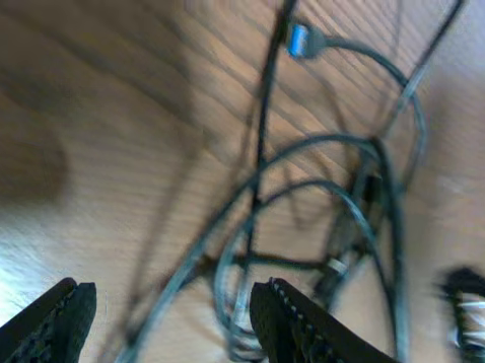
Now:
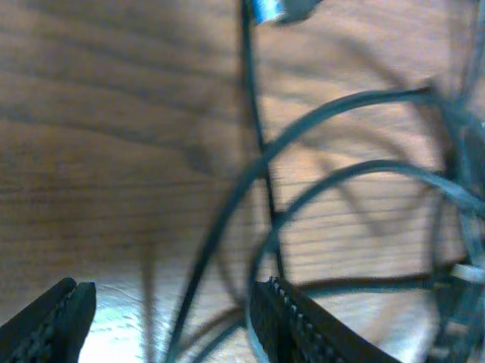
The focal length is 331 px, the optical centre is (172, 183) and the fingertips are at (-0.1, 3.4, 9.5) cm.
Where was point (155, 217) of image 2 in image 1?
[170, 178]
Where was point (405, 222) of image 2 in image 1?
[315, 224]
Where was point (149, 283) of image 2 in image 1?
[152, 228]
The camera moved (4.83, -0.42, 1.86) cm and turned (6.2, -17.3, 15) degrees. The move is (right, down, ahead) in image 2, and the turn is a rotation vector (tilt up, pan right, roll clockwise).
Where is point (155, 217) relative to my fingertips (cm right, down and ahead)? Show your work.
Same point in image 1: (170, 178)
Lens distortion: small
Corrected for the turn = (170, 178) rotated by (-6.2, 17.3, -15) degrees = (276, 202)
Parallax in x = 276 - 155 = 121 px
Pixels from centre = 276 - 172 = 104 px
Depth = (focal length · move right - pixels from centre · move ahead) / parallax = (331 · 4.83 - 104 · 1.86) / 121 = (1598.73 - 193.44) / 121 = 1405.29 / 121 = 11.6 cm
Right of the camera = (x - centre x) · depth / focal length = (155 - 172) · 11.6 / 331 = -0.6 cm
Down from the camera = (y - centre y) · depth / focal length = (217 - 183) · 11.6 / 331 = 1.2 cm
Offset = (right, down, depth) - fingertips = (-0.6, 1.2, 11.6) - (-0.1, 3.4, 9.5) = (-0.5, -2.2, 2.1) cm
Between the fingers? no
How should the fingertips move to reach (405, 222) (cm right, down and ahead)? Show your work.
Same point in image 1: (315, 224)
Lens distortion: small
Corrected for the turn = (315, 224) rotated by (-6.2, 17.3, -15) degrees = (472, 211)
Parallax in x = 472 - 405 = 67 px
Pixels from centre = 472 - 172 = 300 px
Depth = (focal length · move right - pixels from centre · move ahead) / parallax = (331 · 4.83 - 300 · 1.86) / 67 = (1598.73 - 558) / 67 = 1040.73 / 67 = 15.5 cm
Right of the camera = (x - centre x) · depth / focal length = (405 - 172) · 15.5 / 331 = 10.9 cm
Down from the camera = (y - centre y) · depth / focal length = (222 - 183) · 15.5 / 331 = 1.8 cm
Offset = (right, down, depth) - fingertips = (10.9, 1.8, 15.5) - (-0.1, 3.4, 9.5) = (11.0, -1.6, 6.0) cm
Between the fingers? no
